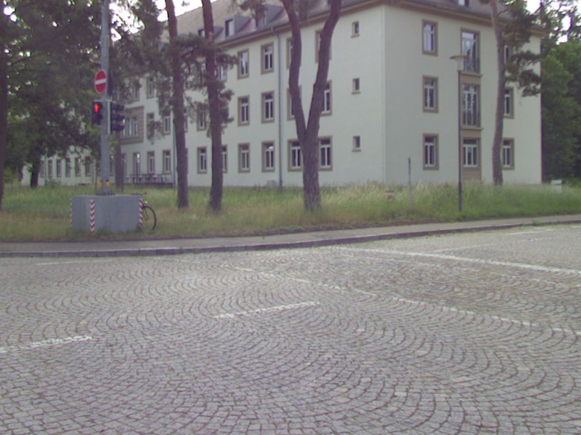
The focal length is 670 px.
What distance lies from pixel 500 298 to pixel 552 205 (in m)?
20.4

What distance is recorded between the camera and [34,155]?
6013 cm

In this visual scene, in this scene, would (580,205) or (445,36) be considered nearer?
(580,205)

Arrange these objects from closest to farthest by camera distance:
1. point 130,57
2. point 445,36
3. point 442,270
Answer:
point 442,270 < point 130,57 < point 445,36

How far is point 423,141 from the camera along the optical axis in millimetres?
42303

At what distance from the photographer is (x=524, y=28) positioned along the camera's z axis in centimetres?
3091

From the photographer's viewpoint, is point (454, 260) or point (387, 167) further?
point (387, 167)

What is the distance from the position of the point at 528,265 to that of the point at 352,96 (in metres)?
30.5

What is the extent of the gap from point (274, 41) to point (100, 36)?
29.8m

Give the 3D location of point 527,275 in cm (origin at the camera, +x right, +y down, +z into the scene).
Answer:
(384, 90, 1147)

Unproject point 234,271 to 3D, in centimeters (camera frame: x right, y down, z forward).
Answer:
(-97, 89, 1153)

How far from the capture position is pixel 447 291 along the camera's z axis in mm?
9828

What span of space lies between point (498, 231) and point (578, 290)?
1160 centimetres

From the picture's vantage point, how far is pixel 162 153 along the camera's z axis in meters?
60.4

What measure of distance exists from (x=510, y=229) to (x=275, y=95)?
2859cm

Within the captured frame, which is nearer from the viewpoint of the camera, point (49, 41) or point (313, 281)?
point (313, 281)

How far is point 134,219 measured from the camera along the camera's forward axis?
17040 mm

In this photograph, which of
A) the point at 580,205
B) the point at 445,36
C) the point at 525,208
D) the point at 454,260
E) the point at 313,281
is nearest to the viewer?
the point at 313,281

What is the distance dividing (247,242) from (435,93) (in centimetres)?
2916

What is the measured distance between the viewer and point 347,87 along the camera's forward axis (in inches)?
1665

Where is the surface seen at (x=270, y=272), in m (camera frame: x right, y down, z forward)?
(-0.35, 0.90, 11.60)

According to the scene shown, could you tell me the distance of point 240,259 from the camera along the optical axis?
46.5ft

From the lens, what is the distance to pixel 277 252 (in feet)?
52.3
